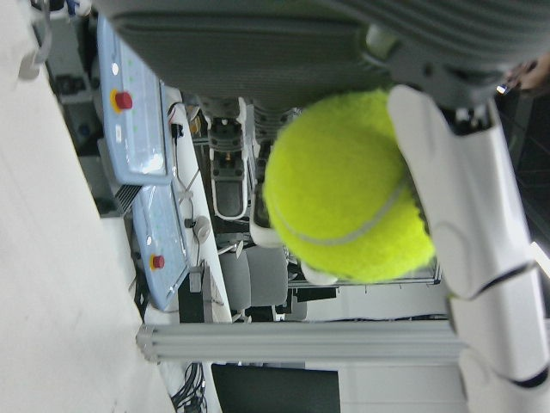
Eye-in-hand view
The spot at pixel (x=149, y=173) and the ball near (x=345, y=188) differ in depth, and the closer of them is the ball near (x=345, y=188).
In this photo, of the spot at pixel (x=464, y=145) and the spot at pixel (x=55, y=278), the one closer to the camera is the spot at pixel (x=464, y=145).
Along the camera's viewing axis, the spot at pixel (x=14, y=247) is 15.6 inches out.
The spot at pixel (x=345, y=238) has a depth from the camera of 4.2 inches.
